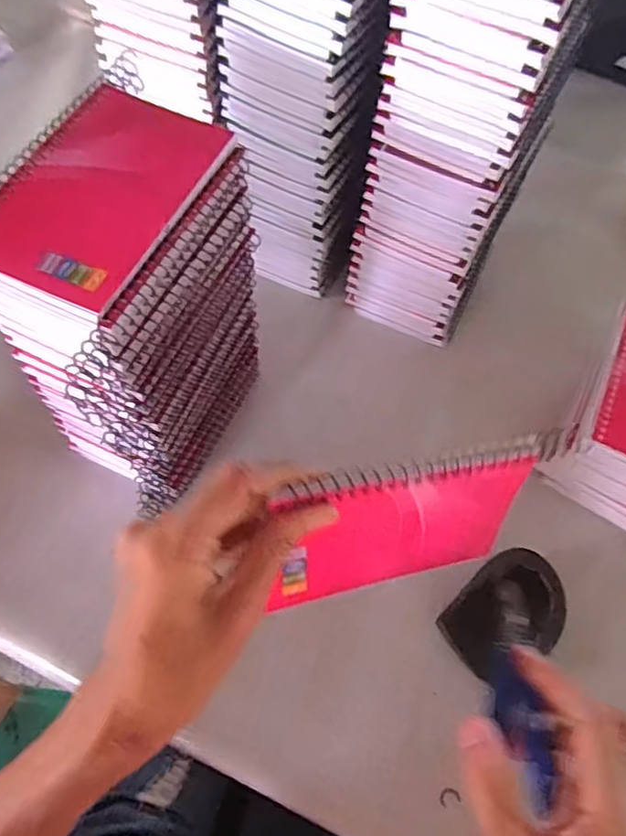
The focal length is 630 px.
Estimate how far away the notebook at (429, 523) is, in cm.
30.8
